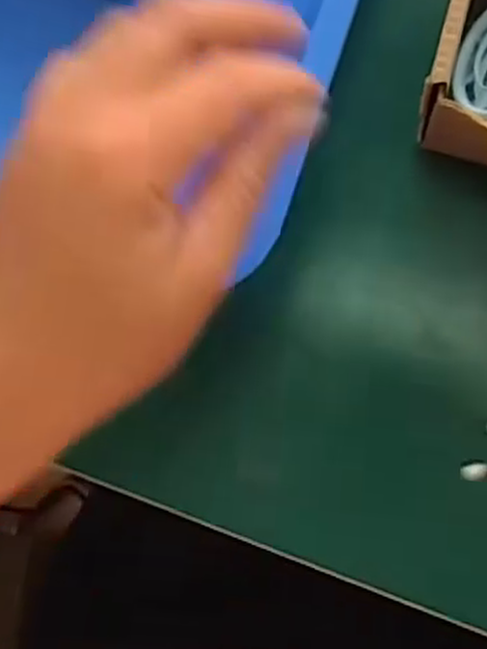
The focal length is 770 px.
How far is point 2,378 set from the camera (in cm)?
21.4

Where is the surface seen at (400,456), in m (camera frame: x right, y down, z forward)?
(0.065, 0.054, 0.321)

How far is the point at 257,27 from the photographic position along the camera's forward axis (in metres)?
0.226

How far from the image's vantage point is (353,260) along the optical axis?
0.328m

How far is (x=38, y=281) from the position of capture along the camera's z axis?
0.204 metres

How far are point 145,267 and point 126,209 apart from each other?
17 mm

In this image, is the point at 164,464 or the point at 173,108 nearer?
the point at 173,108

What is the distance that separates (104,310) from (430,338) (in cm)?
16.1

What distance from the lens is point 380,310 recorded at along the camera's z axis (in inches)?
12.83

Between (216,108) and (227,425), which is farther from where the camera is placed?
(227,425)

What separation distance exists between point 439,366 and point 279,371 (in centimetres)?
6.7

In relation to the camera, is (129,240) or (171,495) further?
(171,495)

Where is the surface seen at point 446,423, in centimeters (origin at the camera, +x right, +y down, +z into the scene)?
(8.3, 4.0, 31.7)

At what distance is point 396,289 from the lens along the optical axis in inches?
12.78

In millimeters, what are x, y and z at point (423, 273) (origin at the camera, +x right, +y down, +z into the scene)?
(77, -22, 322)

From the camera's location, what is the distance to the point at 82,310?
8.16 inches

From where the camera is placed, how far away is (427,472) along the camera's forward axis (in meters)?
0.317

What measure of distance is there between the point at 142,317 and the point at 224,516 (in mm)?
133

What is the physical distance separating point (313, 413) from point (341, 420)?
1.2cm

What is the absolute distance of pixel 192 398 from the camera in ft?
1.060

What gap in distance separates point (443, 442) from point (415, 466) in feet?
0.050
